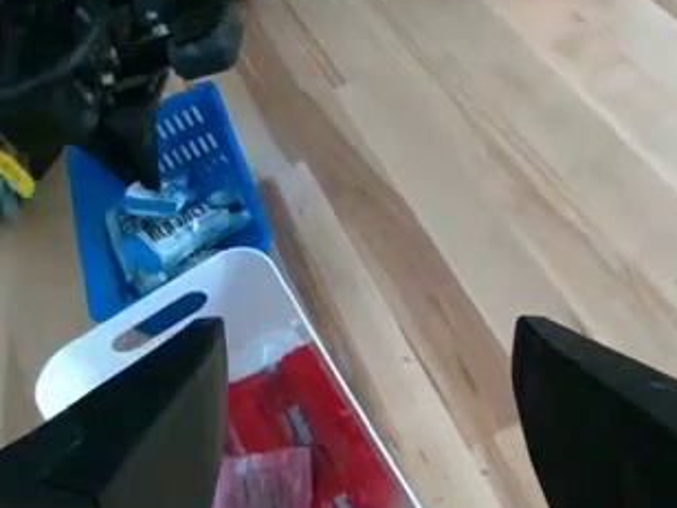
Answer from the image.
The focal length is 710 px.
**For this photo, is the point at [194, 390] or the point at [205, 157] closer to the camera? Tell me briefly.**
the point at [194, 390]

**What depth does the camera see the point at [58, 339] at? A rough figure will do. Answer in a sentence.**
It's about 47 centimetres away.

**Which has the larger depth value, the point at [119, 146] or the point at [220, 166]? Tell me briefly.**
The point at [220, 166].

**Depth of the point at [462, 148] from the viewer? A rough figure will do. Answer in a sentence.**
It's about 47 centimetres away.

